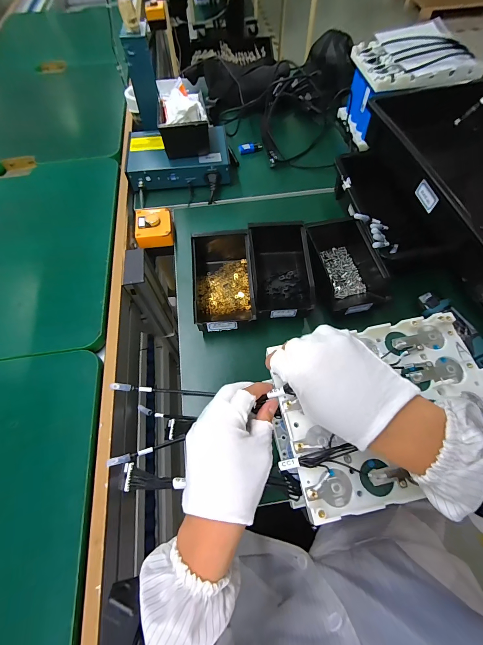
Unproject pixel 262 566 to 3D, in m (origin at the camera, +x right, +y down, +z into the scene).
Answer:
(0.034, 0.396, 0.473)

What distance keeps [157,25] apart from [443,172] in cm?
130.5

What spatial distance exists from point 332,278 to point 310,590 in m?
0.490

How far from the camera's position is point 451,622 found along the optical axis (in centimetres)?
27.2

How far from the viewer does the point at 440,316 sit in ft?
1.151

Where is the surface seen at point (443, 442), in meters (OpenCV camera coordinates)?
(0.147, 0.088, 0.213)

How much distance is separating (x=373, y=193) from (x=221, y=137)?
369 mm

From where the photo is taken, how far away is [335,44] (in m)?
0.774

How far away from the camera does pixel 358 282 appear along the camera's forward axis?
561mm

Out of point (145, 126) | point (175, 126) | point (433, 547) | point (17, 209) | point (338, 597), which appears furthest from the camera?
point (145, 126)

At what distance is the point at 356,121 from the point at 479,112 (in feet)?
0.851

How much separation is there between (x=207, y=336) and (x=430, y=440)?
36.9 centimetres

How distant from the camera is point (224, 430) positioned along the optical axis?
0.876 feet

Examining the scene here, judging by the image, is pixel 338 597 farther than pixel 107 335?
No

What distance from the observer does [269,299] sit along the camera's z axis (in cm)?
54.2

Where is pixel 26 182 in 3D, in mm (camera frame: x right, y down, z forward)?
(-493, -321, 668)

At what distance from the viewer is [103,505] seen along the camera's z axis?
377 mm

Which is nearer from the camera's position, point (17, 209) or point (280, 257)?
point (280, 257)

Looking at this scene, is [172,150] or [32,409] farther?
[172,150]

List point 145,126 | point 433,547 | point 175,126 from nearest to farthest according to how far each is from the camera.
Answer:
point 433,547 < point 175,126 < point 145,126

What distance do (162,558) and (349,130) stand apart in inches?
36.12

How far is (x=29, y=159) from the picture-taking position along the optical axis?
695 millimetres

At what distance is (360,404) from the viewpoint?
0.226 metres
